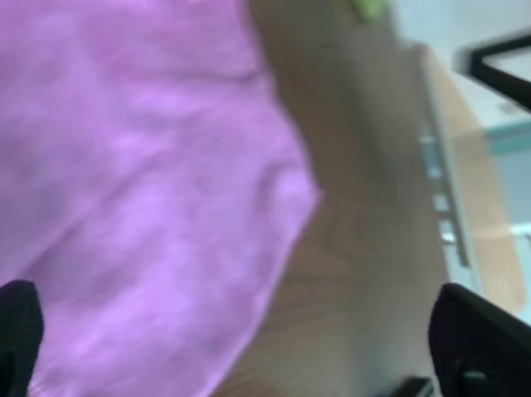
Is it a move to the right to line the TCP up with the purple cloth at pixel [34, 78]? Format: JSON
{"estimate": false}
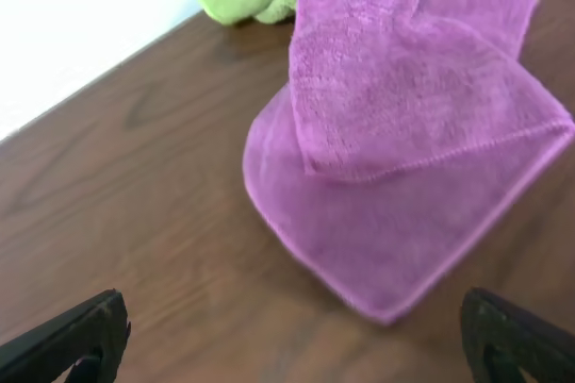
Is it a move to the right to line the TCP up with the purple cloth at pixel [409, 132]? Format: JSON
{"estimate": true}
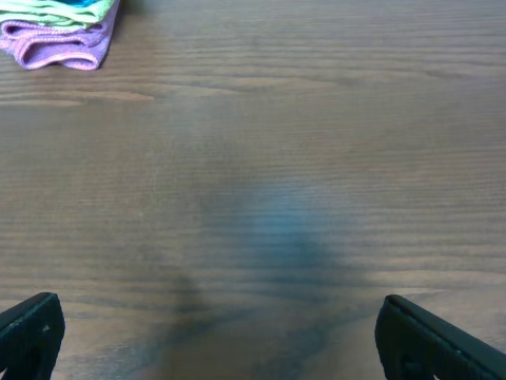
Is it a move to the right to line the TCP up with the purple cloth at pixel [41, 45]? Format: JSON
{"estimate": false}
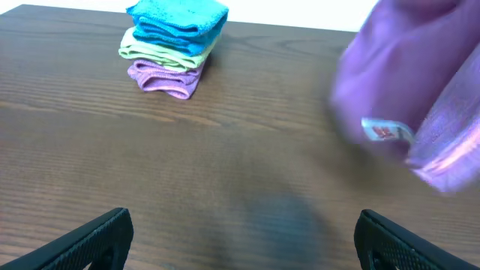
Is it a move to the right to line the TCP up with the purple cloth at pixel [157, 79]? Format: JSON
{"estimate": false}
